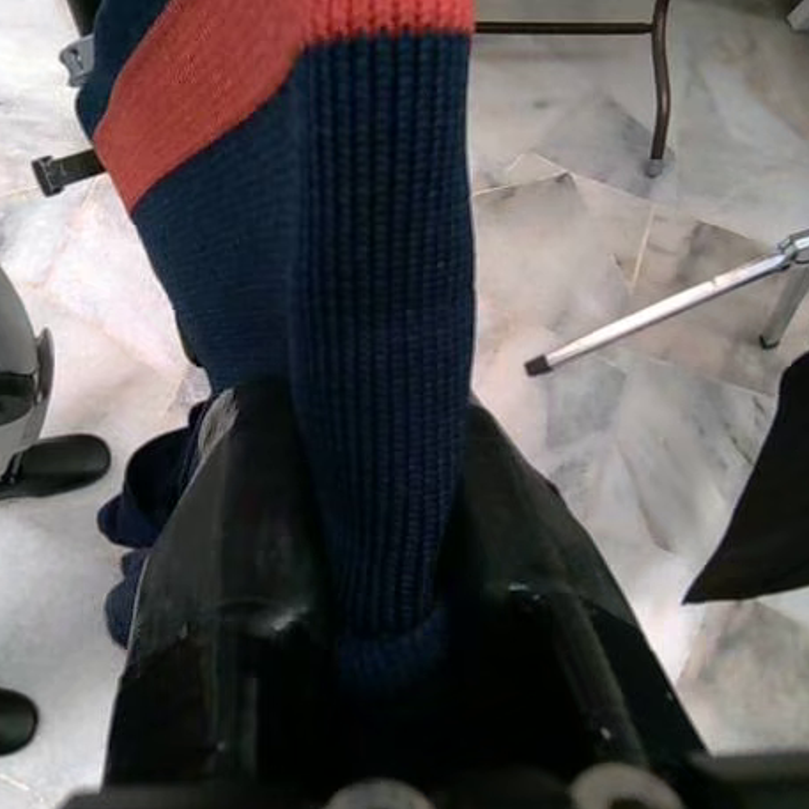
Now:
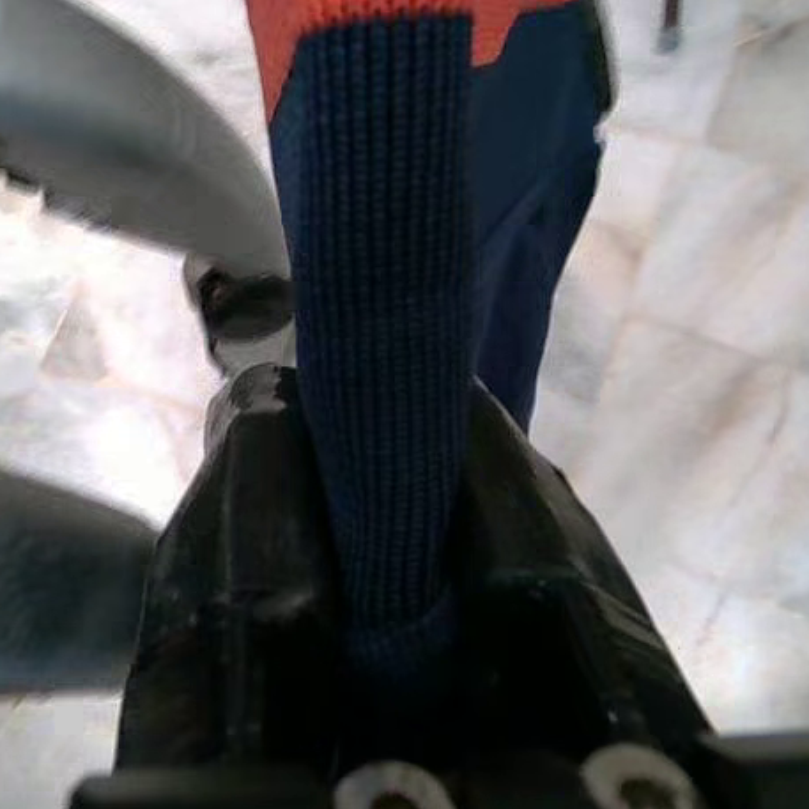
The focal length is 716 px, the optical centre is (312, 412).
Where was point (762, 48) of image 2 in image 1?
[490, 202]
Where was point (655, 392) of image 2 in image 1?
hidden
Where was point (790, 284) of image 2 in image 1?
[497, 405]
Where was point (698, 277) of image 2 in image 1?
hidden
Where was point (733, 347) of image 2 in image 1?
hidden
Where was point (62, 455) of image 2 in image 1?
out of view
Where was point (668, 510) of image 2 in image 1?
hidden
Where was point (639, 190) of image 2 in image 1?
hidden
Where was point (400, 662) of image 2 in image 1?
on the gripper
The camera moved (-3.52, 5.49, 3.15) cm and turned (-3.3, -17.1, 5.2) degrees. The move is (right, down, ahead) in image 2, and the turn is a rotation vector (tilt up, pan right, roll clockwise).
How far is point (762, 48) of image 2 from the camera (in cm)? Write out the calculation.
Same point in image 1: (490, 202)
Lens distortion: small
Without the rotation = (490, 202) rotated by (3.3, 17.1, -5.2) degrees = (724, 97)
Shift in y = 97 - 48 = 49 px
Pixels from centre = 97 - 412 = -315 px
Depth = (focal length * move down - pixels from centre * move ahead) / shift = (716 * 5.49 - (-315) * 3.15) / 49 = (3930.84 - (-992.25)) / 49 = 4923.09 / 49 = 100.5 cm
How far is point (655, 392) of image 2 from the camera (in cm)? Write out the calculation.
Same point in image 1: hidden, so can't triangulate
Estimated depth ~ 88.0 cm
